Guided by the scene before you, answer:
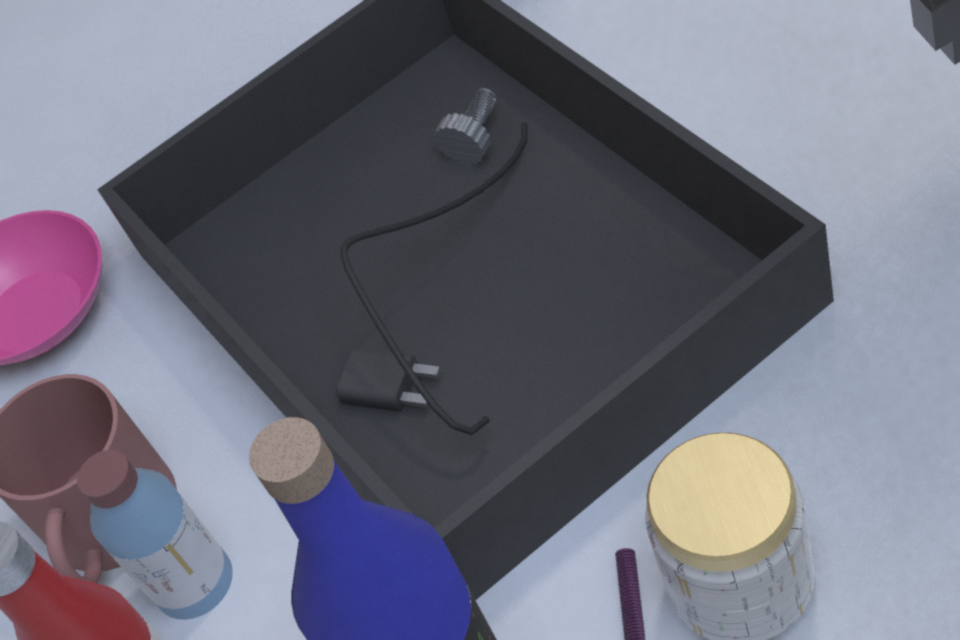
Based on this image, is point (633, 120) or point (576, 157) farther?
point (576, 157)

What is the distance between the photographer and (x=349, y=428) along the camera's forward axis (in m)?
0.987

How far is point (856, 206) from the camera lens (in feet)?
3.273

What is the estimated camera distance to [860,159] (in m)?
1.020

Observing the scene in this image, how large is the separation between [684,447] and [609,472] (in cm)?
10.7

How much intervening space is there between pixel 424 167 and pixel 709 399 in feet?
0.977

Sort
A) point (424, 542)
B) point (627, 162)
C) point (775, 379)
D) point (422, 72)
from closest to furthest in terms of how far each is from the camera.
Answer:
point (424, 542) → point (775, 379) → point (627, 162) → point (422, 72)

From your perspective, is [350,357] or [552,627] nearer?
[552,627]

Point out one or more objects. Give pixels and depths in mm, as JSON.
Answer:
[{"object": "bolt", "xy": [630, 594], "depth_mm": 856}, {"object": "mug", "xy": [54, 457], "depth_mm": 998}]

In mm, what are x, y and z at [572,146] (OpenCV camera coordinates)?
(65, -122, 1087)

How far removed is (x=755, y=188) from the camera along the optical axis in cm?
92.9

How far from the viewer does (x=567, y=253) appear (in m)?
1.029

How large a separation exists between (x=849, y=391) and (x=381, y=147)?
1.315 feet

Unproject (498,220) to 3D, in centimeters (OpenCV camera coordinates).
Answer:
(1.3, -6.8, 106.2)

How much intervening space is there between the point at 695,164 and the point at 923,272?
0.156 m

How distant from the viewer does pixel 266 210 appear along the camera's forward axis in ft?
3.686

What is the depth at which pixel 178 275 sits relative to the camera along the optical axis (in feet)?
3.294

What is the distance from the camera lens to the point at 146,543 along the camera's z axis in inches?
34.07
